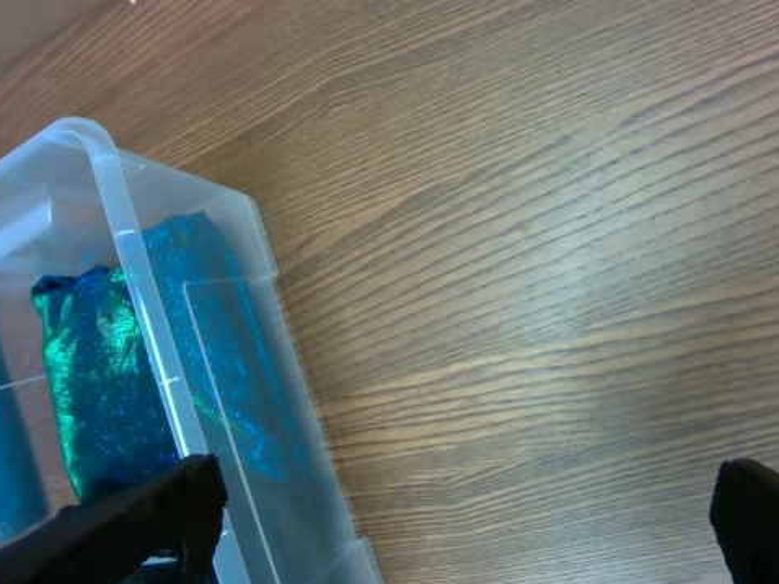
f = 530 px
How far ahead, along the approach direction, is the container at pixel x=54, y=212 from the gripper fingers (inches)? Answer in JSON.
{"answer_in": 10.4}

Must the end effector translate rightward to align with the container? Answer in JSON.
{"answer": false}

